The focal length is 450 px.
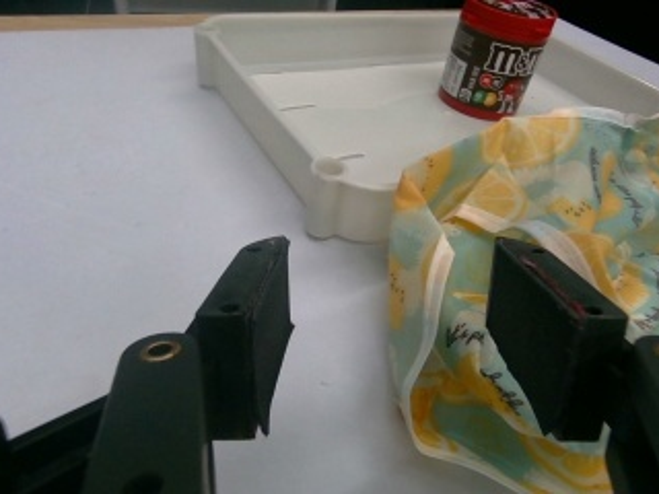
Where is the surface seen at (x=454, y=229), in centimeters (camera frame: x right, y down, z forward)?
(5.1, -0.7, 17.9)

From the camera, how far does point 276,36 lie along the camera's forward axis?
0.336 metres

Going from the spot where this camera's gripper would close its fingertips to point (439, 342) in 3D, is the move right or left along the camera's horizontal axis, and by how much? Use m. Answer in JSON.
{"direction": "right", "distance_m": 0.022}

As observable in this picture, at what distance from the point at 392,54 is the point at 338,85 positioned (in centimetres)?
9.1

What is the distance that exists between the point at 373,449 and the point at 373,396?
0.064ft

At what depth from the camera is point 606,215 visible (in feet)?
0.662

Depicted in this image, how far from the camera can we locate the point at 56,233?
20.4cm

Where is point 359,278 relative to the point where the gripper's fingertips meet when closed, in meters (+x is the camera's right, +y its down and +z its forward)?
(0.000, 0.007, 0.094)

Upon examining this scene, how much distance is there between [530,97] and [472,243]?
0.277 meters

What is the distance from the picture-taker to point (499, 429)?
0.135m

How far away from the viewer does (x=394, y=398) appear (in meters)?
0.166

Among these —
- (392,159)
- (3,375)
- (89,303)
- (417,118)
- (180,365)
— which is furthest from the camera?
(417,118)

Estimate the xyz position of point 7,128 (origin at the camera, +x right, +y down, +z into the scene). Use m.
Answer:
(-0.177, -0.065, 0.252)

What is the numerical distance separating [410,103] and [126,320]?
0.256m

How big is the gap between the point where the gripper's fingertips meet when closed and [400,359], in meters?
0.056

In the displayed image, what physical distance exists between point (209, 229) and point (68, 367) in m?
0.083

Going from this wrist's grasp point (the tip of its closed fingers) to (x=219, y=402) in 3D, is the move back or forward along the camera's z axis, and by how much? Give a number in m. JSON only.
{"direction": "back", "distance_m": 0.039}

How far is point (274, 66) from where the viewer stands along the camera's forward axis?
346 mm

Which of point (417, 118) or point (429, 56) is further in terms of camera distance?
point (429, 56)

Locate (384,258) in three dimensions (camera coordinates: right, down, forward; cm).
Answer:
(2.7, 0.6, 21.8)

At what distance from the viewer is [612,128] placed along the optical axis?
21.2 cm

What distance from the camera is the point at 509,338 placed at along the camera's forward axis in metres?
0.091

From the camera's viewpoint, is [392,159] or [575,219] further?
[392,159]

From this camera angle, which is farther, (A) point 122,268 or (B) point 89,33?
(B) point 89,33

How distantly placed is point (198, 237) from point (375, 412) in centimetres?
11.3

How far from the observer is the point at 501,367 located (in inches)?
4.40

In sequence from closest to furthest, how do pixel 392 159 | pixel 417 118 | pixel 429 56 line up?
pixel 392 159 → pixel 417 118 → pixel 429 56
